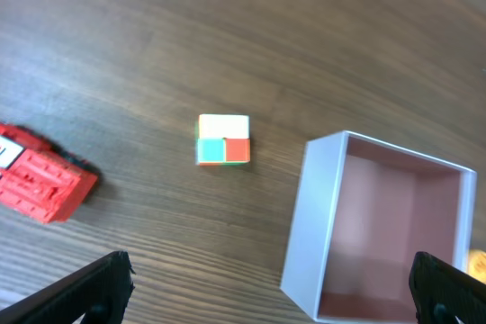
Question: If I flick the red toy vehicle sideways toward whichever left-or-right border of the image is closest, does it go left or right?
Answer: left

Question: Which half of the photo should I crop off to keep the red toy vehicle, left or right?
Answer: right

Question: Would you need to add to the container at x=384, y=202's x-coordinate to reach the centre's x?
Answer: no

